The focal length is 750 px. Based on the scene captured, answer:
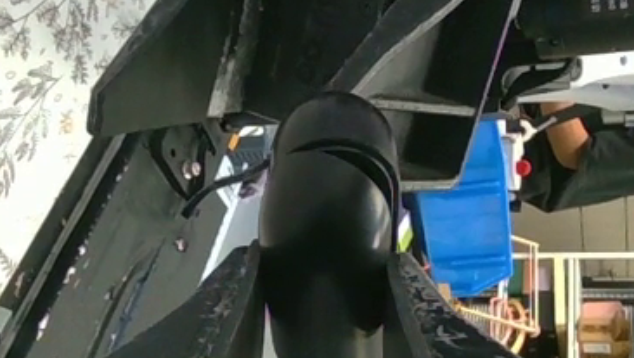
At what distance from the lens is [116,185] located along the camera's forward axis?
47.0 centimetres

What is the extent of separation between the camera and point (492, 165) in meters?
0.937

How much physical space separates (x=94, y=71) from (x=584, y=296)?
13.558 ft

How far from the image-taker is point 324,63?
0.785ft

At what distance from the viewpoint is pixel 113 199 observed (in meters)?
0.466

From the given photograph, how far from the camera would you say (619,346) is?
3.965 metres

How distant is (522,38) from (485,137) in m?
0.631

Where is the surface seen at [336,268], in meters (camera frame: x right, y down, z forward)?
(0.003, 0.015, 0.126)

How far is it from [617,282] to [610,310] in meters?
0.182

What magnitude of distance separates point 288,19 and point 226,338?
162 millimetres

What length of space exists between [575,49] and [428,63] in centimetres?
10.6

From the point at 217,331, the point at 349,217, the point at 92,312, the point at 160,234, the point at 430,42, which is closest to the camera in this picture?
the point at 217,331

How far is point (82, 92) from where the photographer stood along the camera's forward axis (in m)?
0.445

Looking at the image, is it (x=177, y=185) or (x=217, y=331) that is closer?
(x=217, y=331)

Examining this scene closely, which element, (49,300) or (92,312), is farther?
(92,312)

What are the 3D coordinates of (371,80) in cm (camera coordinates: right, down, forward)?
(1.3, -2.4, 18.1)

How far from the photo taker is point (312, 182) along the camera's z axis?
12.5cm

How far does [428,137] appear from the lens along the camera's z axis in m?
0.222

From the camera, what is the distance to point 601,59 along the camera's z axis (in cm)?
39.3

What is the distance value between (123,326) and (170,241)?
2.82 inches

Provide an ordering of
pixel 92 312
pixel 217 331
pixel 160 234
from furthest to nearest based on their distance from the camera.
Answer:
pixel 160 234 > pixel 92 312 > pixel 217 331

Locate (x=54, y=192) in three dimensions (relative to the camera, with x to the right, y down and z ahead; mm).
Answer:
(-146, 8, 419)

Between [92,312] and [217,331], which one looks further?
[92,312]
